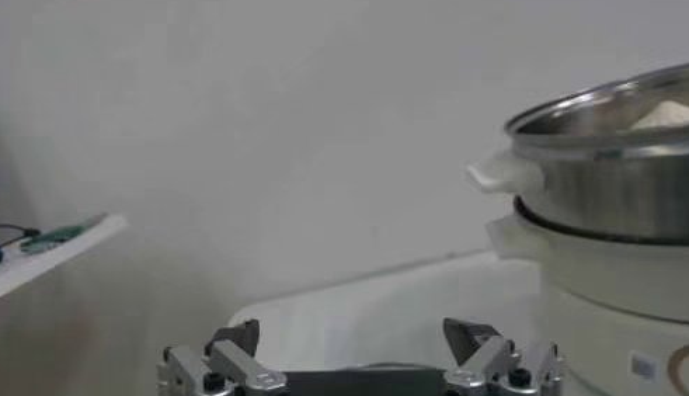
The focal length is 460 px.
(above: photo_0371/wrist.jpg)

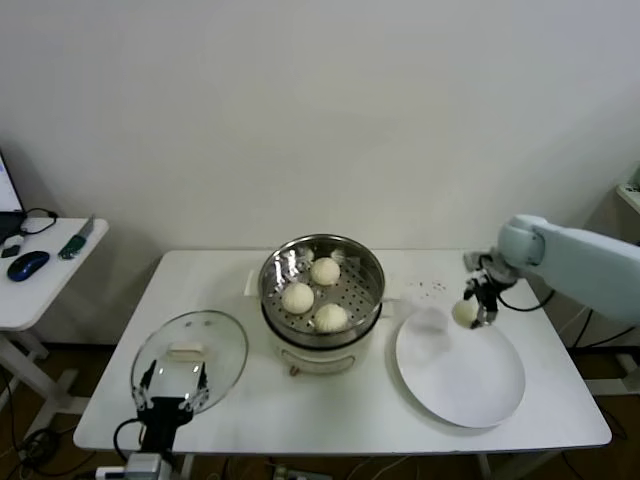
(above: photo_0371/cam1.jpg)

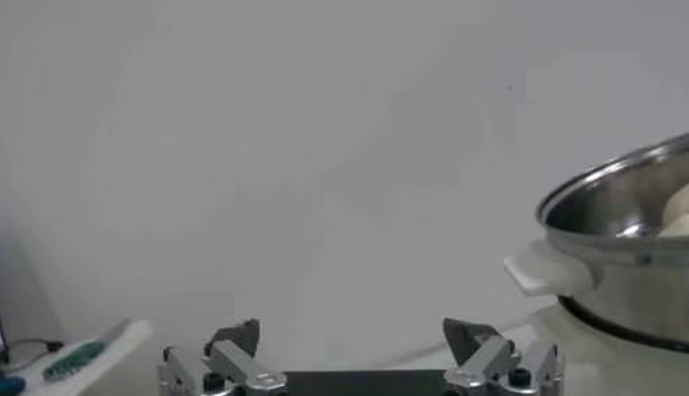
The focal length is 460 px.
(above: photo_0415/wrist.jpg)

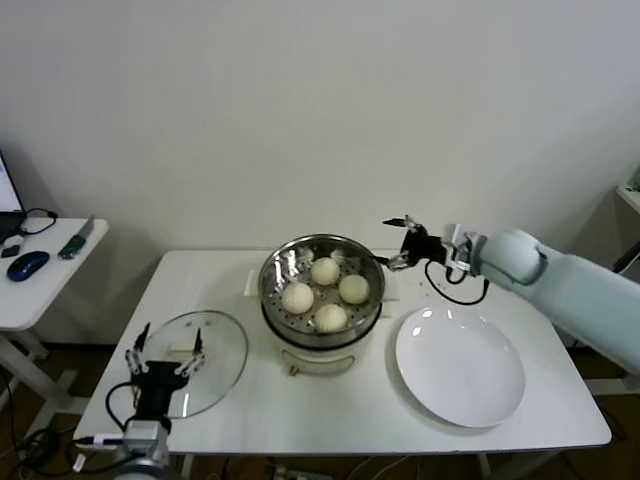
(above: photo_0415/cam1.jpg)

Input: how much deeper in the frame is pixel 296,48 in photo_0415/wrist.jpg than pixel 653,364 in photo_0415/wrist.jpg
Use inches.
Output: I'd say 14.6 in.
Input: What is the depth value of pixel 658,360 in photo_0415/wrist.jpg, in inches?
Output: Somewhere near 11.1 in.
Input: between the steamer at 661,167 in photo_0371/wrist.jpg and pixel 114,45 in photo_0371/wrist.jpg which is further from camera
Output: Pixel 114,45 in photo_0371/wrist.jpg is the farther one.
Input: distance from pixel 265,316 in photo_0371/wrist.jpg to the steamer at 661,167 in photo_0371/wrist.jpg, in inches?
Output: Estimated: 21.6 in.
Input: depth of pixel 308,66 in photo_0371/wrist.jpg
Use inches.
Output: About 26.6 in from the camera.
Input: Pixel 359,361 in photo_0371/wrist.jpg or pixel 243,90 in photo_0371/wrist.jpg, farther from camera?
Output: Pixel 243,90 in photo_0371/wrist.jpg, by depth.
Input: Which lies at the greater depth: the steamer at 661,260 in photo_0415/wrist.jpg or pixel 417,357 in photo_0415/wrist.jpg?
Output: I'd go with pixel 417,357 in photo_0415/wrist.jpg.
